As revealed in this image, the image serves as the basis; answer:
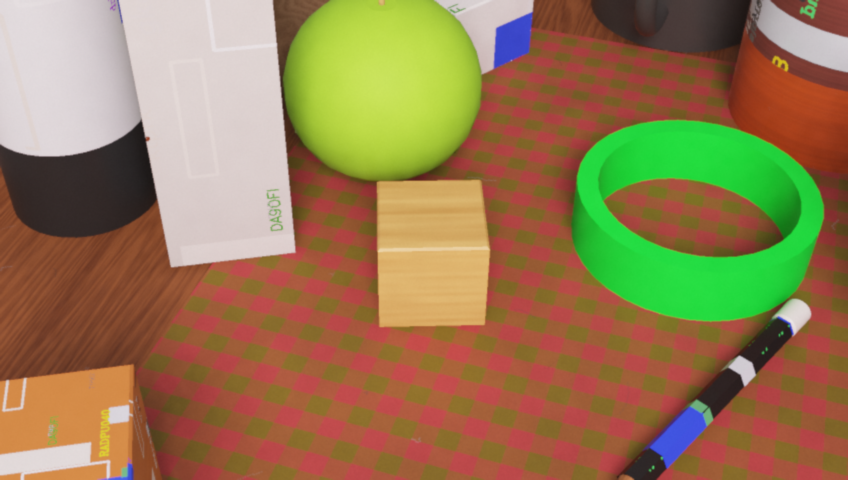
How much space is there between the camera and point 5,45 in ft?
1.202

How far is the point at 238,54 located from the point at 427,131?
0.086 meters

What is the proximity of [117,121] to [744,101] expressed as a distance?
0.265 metres

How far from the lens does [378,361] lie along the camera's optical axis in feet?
1.231

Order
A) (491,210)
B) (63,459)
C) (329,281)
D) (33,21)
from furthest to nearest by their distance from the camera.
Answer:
1. (491,210)
2. (329,281)
3. (33,21)
4. (63,459)

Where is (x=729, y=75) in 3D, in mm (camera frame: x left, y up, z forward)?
(-145, 78, 514)

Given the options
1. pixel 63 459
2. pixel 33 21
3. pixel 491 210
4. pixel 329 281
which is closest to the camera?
pixel 63 459

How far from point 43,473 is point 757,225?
0.962 feet

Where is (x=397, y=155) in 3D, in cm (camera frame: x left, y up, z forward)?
(1.0, 3.2, 41.3)

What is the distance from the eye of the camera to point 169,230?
397 mm

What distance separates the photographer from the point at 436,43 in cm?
40.7

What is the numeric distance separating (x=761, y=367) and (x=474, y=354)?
9.8 centimetres

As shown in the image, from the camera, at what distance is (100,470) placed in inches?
9.82

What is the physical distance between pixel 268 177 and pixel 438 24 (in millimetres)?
89

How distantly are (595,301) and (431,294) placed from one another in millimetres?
65

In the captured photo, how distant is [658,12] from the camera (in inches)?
20.10

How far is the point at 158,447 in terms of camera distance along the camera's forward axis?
1.136 feet

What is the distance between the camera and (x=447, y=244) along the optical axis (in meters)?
0.364

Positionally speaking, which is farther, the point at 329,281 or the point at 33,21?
the point at 329,281

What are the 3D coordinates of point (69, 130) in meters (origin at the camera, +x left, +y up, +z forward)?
(0.128, 0.040, 0.391)

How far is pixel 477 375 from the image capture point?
371mm

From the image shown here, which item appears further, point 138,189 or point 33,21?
point 138,189
